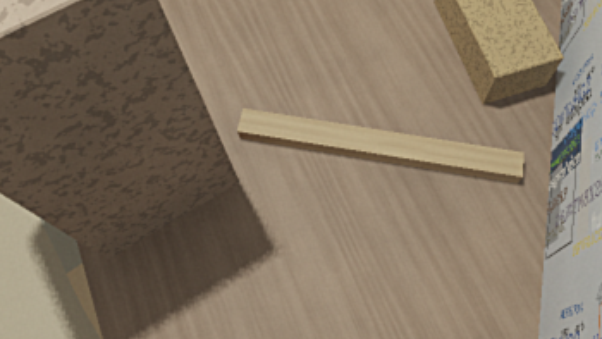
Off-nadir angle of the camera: 20°
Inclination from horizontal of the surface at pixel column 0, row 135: 90°
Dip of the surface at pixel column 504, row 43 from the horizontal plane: 0°
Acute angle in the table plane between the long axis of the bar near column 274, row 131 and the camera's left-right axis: 11°
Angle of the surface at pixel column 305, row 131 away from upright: 89°
